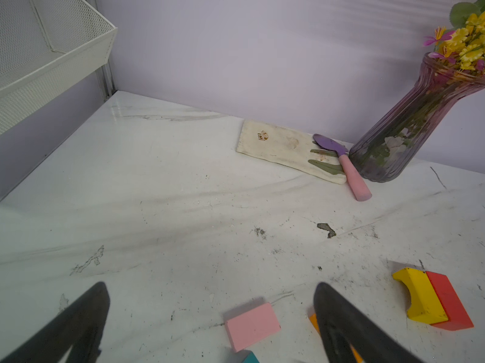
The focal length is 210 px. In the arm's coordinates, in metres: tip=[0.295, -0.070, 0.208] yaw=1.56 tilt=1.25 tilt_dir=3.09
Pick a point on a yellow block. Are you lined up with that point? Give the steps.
Yellow block: pixel (426, 310)
Spot straight below the gripper: (190, 356)
Error right in the picture ≈ 0.294 m
Error up in the picture ≈ 0.040 m
Picture right, in the arm's axes = (cos(yaw), sin(yaw)) = (cos(1.56), sin(1.56)) = (0.011, 1.000)
Picture up, in the arm's axes = (-sin(yaw), cos(yaw)) = (-1.000, 0.011)
Move = error right × picture right + error up × picture up = 0.294 × (0.011, 1.000) + 0.040 × (-1.000, 0.011) = (-0.037, 0.294) m
Goal = tip + move = (0.295, -0.070) + (-0.037, 0.294) = (0.258, 0.224) m
Length of the move = √((-0.037)² + 0.294²) = 0.296 m
Lined up (within 0.02 m)? 0.296 ≥ 0.02, so no
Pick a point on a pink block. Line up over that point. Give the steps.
Pink block: pixel (256, 324)
Spot straight below the gripper: (190, 356)
Error right in the picture ≈ 0.074 m
Error up in the picture ≈ 0.026 m
Picture right, in the arm's axes = (cos(yaw), sin(yaw)) = (cos(1.56), sin(1.56)) = (0.011, 1.000)
Picture up, in the arm's axes = (-sin(yaw), cos(yaw)) = (-1.000, 0.011)
Move = error right × picture right + error up × picture up = 0.074 × (0.011, 1.000) + 0.026 × (-1.000, 0.011) = (-0.025, 0.074) m
Goal = tip + move = (0.295, -0.070) + (-0.025, 0.074) = (0.270, 0.004) m
Length of the move = √((-0.025)² + 0.074²) = 0.078 m
Lined up already (within 0.02 m)? 0.078 ≥ 0.02, so no
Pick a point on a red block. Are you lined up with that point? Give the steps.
Red block: pixel (444, 292)
Spot straight below the gripper: (190, 356)
Error right in the picture ≈ 0.335 m
Error up in the picture ≈ 0.061 m
Picture right, in the arm's axes = (cos(yaw), sin(yaw)) = (cos(1.56), sin(1.56)) = (0.011, 1.000)
Picture up, in the arm's axes = (-sin(yaw), cos(yaw)) = (-1.000, 0.011)
Move = error right × picture right + error up × picture up = 0.335 × (0.011, 1.000) + 0.061 × (-1.000, 0.011) = (-0.057, 0.336) m
Goal = tip + move = (0.295, -0.070) + (-0.057, 0.336) = (0.238, 0.266) m
Length of the move = √((-0.057)² + 0.336²) = 0.341 m
Lined up (within 0.02 m)? 0.341 ≥ 0.02, so no
